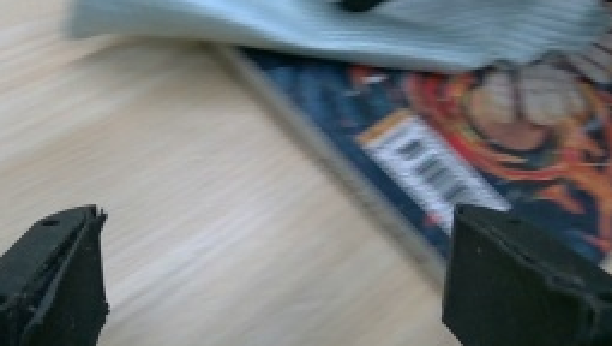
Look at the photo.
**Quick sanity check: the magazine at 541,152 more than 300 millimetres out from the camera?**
nope

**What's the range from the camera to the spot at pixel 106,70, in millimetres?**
It's about 150 millimetres away.

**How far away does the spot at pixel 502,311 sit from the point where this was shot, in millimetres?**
80 millimetres.

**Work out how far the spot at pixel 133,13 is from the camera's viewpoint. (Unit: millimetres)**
Its depth is about 137 millimetres.

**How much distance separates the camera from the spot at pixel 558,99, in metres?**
Estimated at 0.173 metres.

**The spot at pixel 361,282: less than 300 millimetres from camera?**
yep

